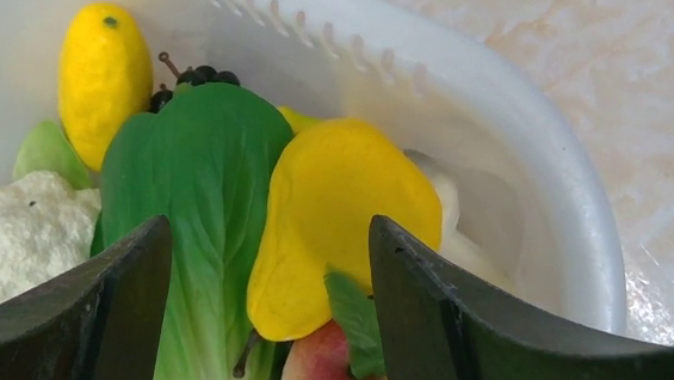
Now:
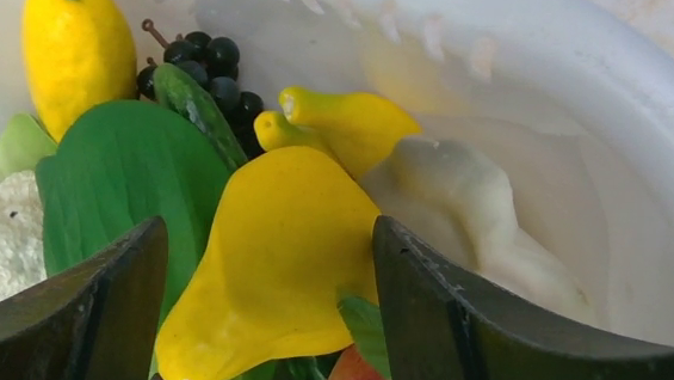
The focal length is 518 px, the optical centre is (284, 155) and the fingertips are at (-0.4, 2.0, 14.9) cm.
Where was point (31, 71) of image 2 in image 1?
[66, 82]
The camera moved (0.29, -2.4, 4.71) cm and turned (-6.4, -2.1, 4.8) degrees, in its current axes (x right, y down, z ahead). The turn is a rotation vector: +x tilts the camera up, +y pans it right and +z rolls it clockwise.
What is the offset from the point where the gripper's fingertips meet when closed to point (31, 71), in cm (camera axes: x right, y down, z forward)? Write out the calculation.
Match in image 1: (66, 82)
Lens distortion: small
Corrected for the turn = (66, 82) rotated by (6.4, 2.1, -4.8) degrees = (76, 41)
Disparity in x = 76 - 31 = 45 px
Pixels from centre = 76 - 284 = -208 px
Depth = (focal length * move right - pixels from centre * move ahead) / disparity = (518 * 0.29 - (-208) * 4.71) / 45 = (150.22 - (-979.68)) / 45 = 1129.9 / 45 = 25.1 cm
Right of the camera = (x - centre x) * depth / focal length = (31 - 284) * 25.1 / 518 = -12.3 cm
Down from the camera = (y - centre y) * depth / focal length = (71 - 155) * 25.1 / 518 = -4.1 cm
From the fingertips = (right, down, depth) - fingertips = (-12.3, -4.1, 25.1) - (-0.4, 2.0, 14.9) = (-11.9, -6.1, 10.2) cm
Would the fingertips close on that exact spot? no
